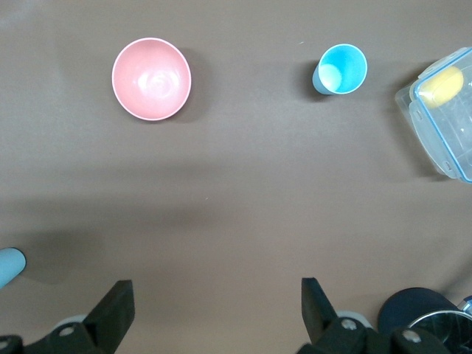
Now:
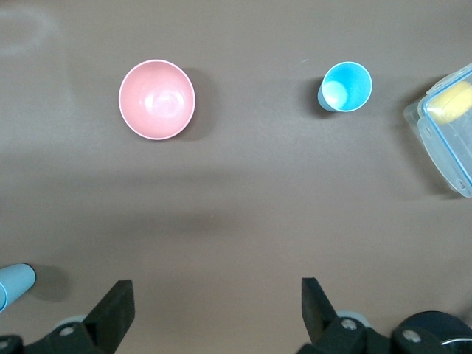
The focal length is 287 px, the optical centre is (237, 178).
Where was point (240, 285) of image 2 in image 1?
[234, 266]
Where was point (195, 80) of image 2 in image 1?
[190, 60]
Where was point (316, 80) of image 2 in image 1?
[311, 62]
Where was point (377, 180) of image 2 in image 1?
[369, 162]
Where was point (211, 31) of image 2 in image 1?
[206, 10]
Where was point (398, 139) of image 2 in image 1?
[389, 123]
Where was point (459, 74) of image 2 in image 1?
[449, 59]
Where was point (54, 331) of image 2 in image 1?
on the gripper
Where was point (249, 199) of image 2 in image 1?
[244, 181]
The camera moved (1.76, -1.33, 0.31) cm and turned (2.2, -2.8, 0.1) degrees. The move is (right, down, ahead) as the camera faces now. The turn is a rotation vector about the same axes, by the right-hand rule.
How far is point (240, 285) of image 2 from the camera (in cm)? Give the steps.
Match in image 1: (234, 266)
Lens distortion: small
Corrected for the turn = (234, 266) rotated by (-2.2, 2.8, -0.1) degrees = (248, 278)
Shift in x = 248 − 240 = 8 px, too small to triangulate
Depth ≈ 57.5 cm
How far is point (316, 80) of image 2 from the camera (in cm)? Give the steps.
Match in image 1: (311, 62)
Lens distortion: small
Corrected for the turn = (311, 62) rotated by (-2.2, 2.8, -0.1) degrees = (325, 73)
Shift in x = 325 − 316 = 9 px, too small to triangulate
Depth ≈ 51.8 cm
